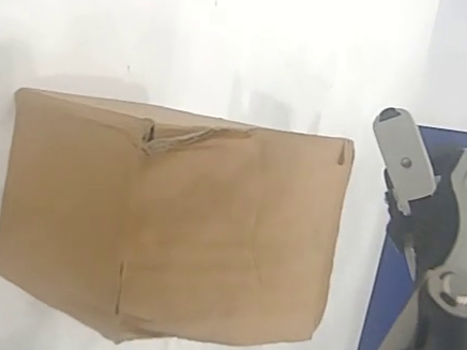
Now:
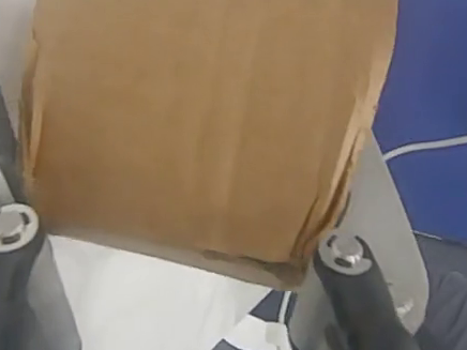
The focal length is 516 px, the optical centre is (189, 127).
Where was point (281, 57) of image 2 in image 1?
[187, 241]
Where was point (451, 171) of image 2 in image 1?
out of view
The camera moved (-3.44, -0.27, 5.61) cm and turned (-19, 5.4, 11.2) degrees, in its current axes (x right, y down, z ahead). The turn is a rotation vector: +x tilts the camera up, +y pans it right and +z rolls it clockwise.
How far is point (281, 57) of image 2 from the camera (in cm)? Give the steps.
Same point in image 1: (187, 241)
Lens distortion: small
Corrected for the turn = (187, 241) rotated by (19, -5.4, -11.2) degrees = (144, 72)
Disparity in x = 144 − 281 = -137 px
Pixels from centre = 144 − 189 = -45 px
Depth = (focal length × move right − pixels from centre × move ahead) ÷ disparity = (516 × (-3.44) − (-45) × 5.61) ÷ (-137) = (-1775.04 − (-252.45)) ÷ (-137) = -1522.59 ÷ (-137) = 11.1 cm
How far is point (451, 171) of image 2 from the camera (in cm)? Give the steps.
Same point in image 1: out of view, so can't triangulate
Depth ≈ 60.7 cm
